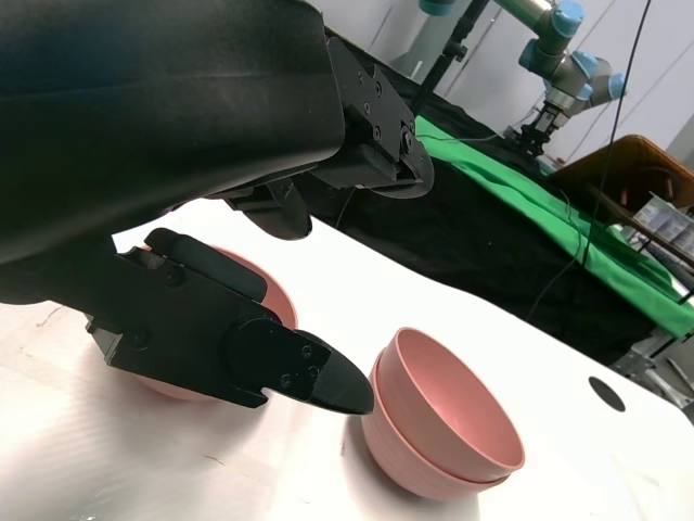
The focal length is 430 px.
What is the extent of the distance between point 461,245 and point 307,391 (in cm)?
90.6

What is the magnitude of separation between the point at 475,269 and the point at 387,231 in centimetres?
22.1

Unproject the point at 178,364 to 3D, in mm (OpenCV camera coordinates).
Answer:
(-37, 22, 92)

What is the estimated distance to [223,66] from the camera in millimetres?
70

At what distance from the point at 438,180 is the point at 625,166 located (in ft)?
1.601

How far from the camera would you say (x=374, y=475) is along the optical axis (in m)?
0.307

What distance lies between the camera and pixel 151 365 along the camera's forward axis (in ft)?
0.286

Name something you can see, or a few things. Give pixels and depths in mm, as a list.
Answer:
- green cloth (542, 195): 1029 mm

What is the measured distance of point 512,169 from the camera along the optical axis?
1082 millimetres

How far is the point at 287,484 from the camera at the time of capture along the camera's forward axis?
0.268 metres

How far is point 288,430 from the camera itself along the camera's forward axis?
0.301 m

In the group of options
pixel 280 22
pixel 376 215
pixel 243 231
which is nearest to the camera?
pixel 280 22

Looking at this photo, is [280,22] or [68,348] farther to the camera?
[68,348]

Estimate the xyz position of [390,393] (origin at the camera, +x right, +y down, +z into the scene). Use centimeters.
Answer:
(2.5, 8.7, 28.2)

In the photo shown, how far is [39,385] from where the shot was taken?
24.0cm

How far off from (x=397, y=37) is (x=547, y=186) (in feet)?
4.939

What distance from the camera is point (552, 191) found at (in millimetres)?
1139

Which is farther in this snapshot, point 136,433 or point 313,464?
point 313,464
